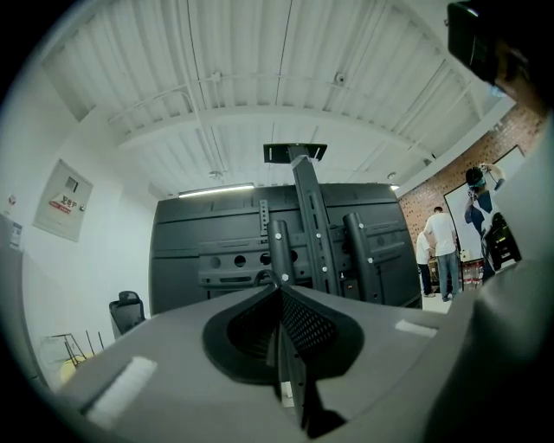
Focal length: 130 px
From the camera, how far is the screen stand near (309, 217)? 358 millimetres
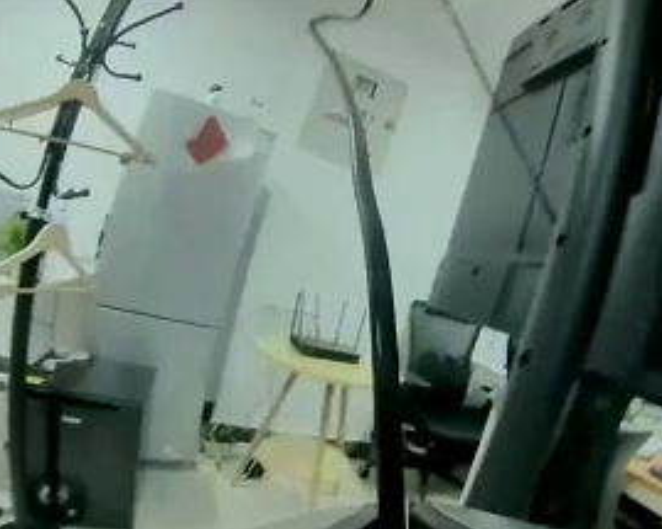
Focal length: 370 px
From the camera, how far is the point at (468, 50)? 2072 millimetres
